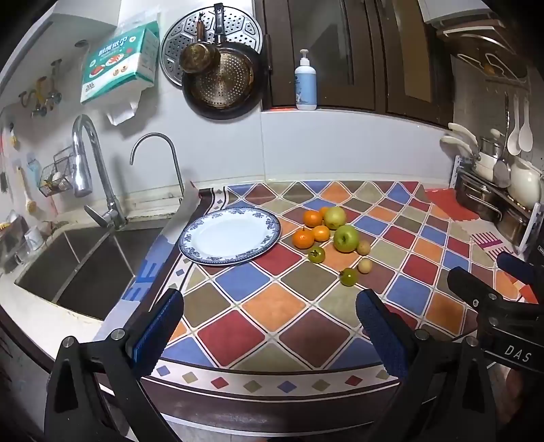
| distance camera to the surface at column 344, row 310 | 26.6cm |
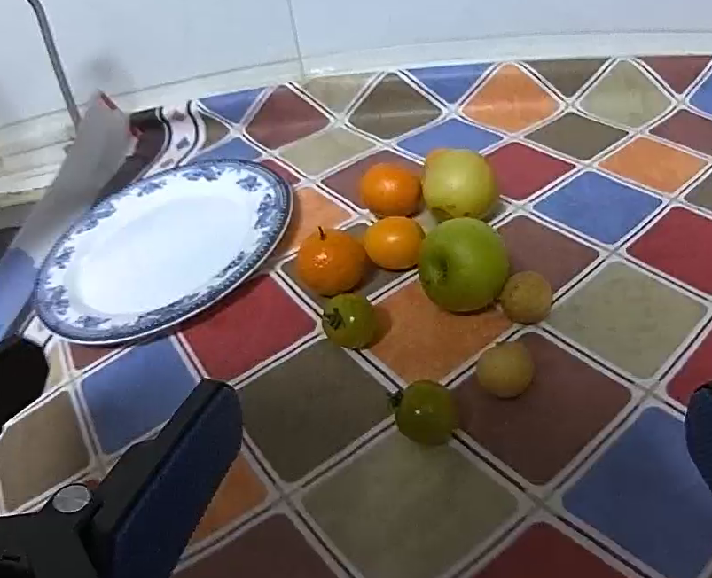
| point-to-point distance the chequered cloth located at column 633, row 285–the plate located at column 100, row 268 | 37.7cm |
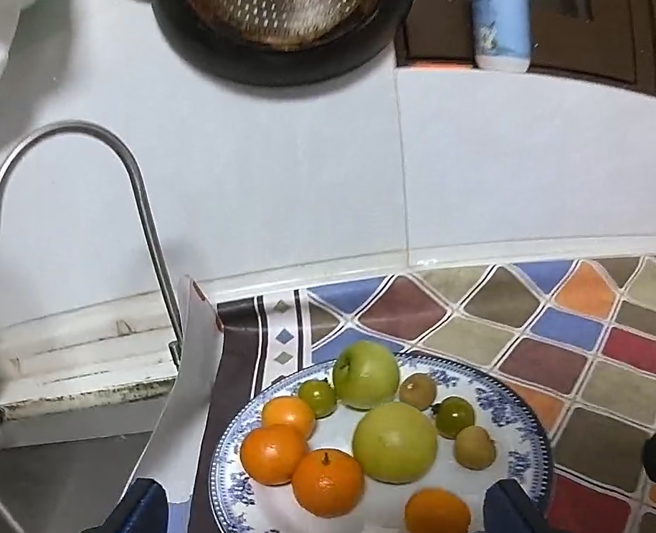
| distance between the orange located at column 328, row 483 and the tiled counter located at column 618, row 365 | 28.7cm |
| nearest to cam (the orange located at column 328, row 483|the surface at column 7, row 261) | the orange located at column 328, row 483 |
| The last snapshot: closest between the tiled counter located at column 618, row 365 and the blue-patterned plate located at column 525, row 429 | the blue-patterned plate |
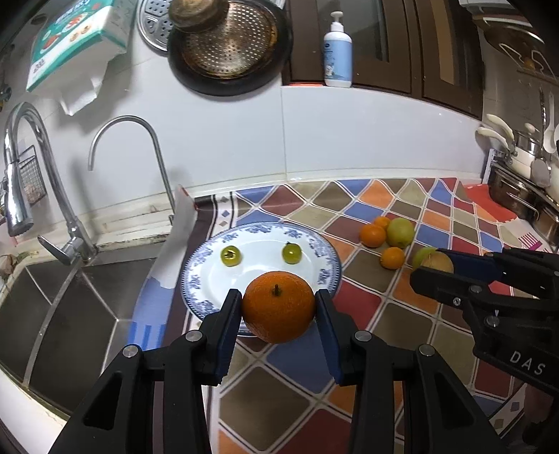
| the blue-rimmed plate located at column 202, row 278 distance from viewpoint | 28.6cm |
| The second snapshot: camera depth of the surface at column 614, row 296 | 27.9cm |
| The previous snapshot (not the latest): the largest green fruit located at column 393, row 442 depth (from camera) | 23.0cm |
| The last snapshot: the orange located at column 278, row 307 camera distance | 9.9cm |
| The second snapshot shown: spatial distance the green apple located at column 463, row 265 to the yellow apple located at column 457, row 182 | 8.2cm |
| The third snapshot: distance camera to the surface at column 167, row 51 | 35.4cm |
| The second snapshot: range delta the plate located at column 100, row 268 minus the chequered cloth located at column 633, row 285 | 11.8cm |
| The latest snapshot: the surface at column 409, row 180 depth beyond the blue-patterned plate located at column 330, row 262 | 17.9cm |
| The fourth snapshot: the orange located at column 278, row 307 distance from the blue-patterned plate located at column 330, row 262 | 20.6cm |
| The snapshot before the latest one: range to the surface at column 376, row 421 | 23.9cm |
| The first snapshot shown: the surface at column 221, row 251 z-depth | 40.1cm |
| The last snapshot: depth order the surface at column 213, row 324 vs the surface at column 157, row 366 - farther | the surface at column 213, row 324 |
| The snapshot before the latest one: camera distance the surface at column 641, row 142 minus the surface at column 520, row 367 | 8.8cm |
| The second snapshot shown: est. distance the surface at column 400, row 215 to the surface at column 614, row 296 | 15.1cm |
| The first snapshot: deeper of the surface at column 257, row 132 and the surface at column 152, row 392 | the surface at column 257, row 132 |
